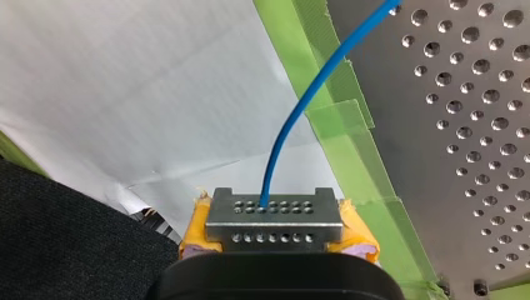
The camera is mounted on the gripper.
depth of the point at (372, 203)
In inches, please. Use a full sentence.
Along the camera's viewing axis, the point at (372, 203) is 11.9 in out.
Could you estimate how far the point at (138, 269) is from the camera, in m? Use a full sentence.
The distance between the lens and the point at (138, 269) is 0.459 m.
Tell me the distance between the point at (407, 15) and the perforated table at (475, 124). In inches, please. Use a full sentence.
Taking depth into account, the point at (407, 15) and the perforated table at (475, 124) are 3.2 in apart.
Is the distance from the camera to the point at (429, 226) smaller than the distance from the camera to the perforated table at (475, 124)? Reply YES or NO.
NO
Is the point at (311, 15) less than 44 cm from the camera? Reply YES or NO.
YES
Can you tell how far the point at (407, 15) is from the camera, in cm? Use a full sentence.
The estimated depth of the point at (407, 15) from the camera is 21.0 cm.
